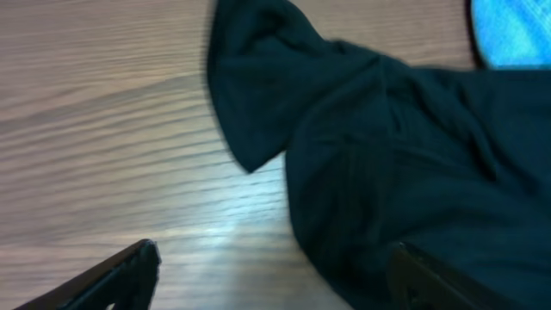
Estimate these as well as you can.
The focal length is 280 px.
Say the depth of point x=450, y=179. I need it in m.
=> 0.179 m
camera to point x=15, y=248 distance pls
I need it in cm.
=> 20.2 cm
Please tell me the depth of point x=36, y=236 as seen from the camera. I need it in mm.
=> 203 mm
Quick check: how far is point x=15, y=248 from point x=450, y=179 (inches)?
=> 12.1 in
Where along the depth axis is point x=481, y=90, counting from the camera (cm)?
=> 18.3 cm
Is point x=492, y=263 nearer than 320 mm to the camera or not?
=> yes
